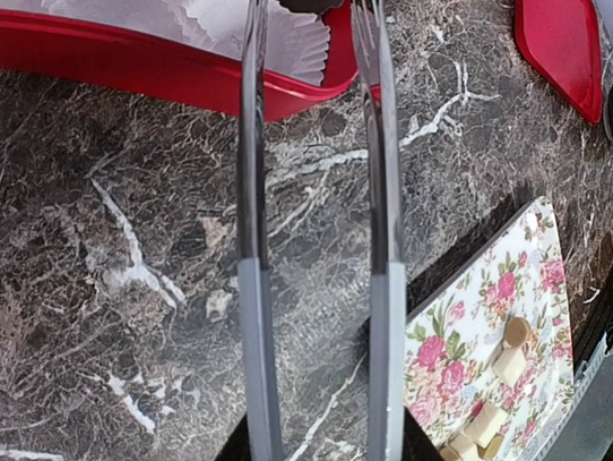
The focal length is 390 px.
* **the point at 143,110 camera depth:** 16.1 centimetres
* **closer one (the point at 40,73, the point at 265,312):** The point at 265,312
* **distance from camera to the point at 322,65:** 17.0 centimetres
